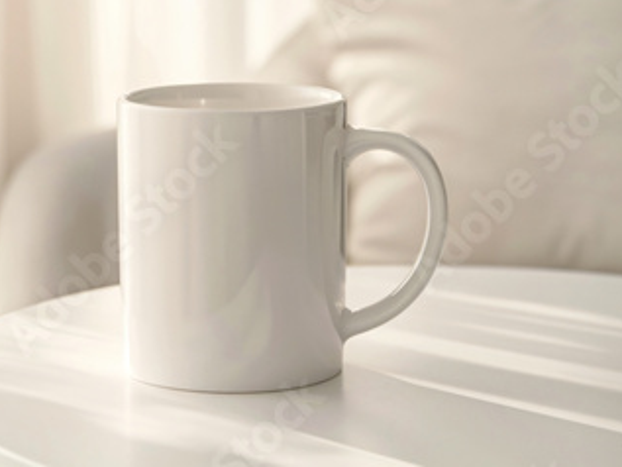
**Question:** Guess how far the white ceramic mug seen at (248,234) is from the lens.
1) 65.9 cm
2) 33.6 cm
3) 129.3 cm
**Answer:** 1

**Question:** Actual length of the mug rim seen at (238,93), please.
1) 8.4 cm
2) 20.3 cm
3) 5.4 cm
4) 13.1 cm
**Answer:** 1

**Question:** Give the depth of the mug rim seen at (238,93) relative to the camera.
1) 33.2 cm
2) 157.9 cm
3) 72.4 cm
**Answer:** 3

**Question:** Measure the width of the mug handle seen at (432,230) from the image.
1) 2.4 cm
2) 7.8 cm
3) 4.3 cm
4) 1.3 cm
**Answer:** 3

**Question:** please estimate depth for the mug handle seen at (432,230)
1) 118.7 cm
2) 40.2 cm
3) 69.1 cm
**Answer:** 3

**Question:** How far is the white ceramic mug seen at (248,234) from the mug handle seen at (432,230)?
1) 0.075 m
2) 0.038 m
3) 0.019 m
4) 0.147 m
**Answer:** 1

